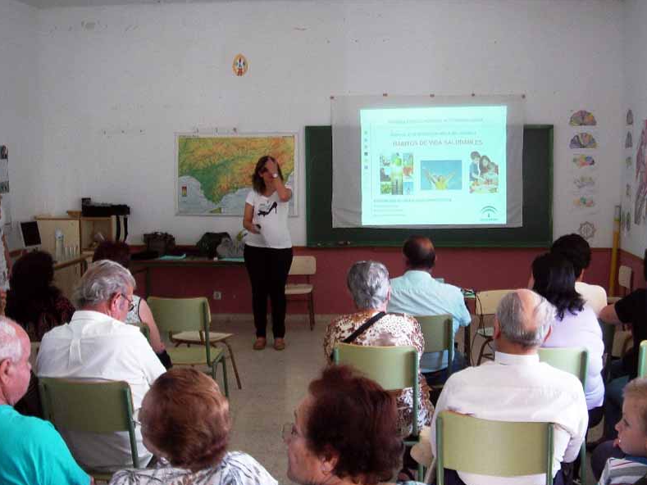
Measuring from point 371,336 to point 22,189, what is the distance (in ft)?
16.9

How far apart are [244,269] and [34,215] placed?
2.11 metres

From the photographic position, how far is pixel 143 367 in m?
3.04

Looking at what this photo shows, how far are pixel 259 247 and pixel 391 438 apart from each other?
17.5ft

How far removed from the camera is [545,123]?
7401 mm

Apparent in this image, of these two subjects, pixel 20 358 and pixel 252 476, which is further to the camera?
pixel 20 358

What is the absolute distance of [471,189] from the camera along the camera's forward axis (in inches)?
294

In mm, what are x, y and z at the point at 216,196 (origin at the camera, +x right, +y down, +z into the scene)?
(-1055, -459, 7730)

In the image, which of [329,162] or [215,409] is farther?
[329,162]

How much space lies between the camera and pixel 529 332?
2.46 metres

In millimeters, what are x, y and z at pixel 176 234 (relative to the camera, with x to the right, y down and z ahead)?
(-1473, -78, 7839)

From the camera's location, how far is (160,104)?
25.5ft

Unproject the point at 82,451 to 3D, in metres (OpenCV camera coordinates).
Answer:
(-0.93, 0.81, 3.01)

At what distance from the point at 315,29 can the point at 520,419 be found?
19.0ft

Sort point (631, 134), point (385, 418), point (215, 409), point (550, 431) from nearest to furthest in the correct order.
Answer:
point (385, 418) → point (215, 409) → point (550, 431) → point (631, 134)

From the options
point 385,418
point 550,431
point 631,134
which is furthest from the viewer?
point 631,134

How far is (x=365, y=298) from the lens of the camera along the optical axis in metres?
3.56

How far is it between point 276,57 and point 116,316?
4.77 meters

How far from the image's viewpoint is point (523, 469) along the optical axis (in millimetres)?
2277

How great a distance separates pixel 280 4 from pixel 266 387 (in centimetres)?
387

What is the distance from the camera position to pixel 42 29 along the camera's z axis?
781cm

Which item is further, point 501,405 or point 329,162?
point 329,162

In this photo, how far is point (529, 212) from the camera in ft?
24.5
